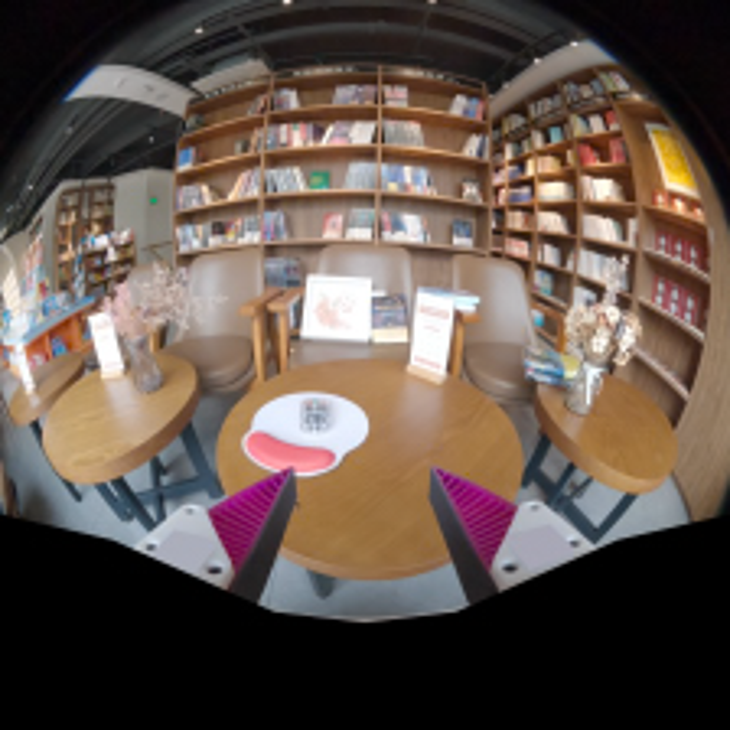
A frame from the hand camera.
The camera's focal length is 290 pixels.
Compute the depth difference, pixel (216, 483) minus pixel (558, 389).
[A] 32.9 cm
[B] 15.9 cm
[B]
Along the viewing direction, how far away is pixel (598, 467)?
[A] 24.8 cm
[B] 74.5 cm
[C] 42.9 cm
[C]
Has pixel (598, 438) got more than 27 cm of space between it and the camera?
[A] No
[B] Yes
[B]
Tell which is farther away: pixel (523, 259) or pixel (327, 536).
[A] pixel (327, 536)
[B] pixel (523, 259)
[B]
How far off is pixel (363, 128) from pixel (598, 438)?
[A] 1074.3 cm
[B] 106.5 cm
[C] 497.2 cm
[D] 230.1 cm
[D]
